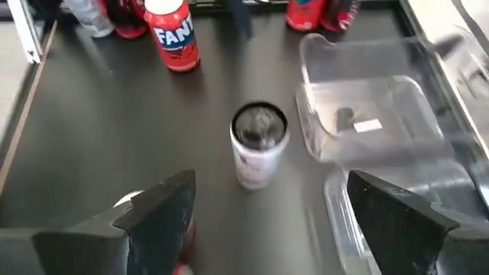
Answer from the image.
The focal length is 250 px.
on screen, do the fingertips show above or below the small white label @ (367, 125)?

below

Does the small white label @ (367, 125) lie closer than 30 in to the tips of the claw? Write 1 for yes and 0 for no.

1

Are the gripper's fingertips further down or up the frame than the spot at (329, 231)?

up

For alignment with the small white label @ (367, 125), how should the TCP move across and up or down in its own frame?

right 7.4 in and down 2.7 in

